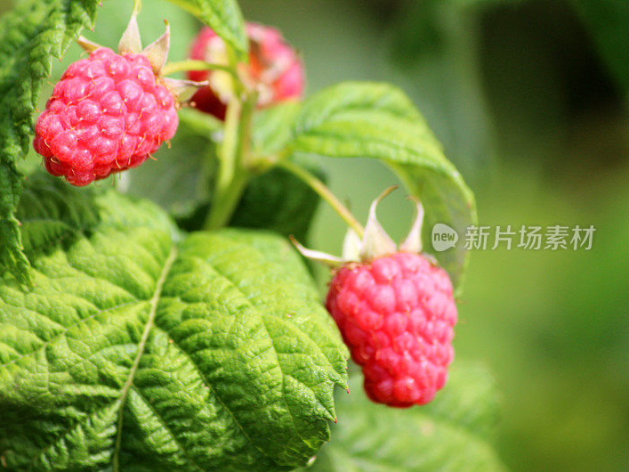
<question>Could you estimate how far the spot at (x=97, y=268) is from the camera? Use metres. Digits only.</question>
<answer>0.153</answer>
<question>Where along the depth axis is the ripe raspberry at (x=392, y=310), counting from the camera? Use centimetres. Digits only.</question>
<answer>15.5</answer>
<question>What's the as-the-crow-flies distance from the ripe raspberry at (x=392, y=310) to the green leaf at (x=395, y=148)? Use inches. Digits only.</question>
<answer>1.0</answer>
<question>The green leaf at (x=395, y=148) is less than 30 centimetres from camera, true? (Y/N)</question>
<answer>Y</answer>
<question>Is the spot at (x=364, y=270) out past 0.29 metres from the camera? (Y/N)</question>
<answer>N</answer>
